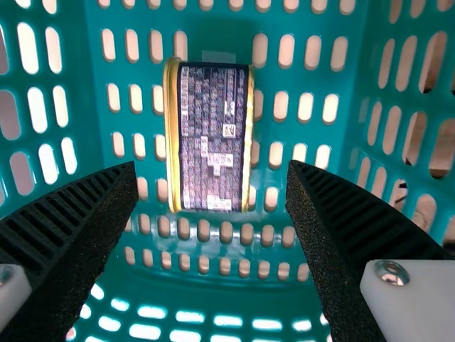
A grasp on the can requires a jaw opening of about 49 mm.
End to end, the can spans about 89 mm.
